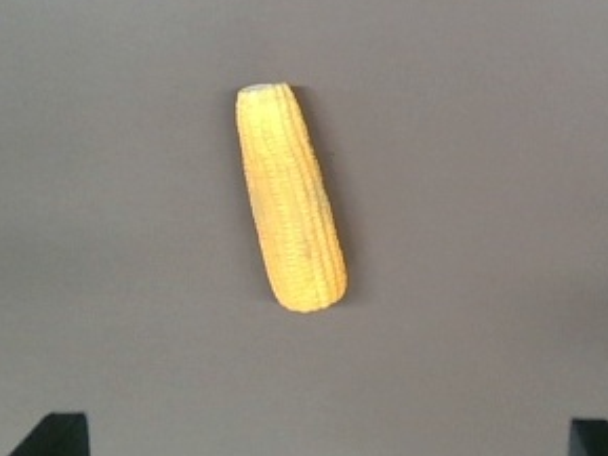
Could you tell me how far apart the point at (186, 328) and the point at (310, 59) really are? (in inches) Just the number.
8.5
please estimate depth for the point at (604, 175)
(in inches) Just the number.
20.9
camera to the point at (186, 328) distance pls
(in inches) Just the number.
24.0
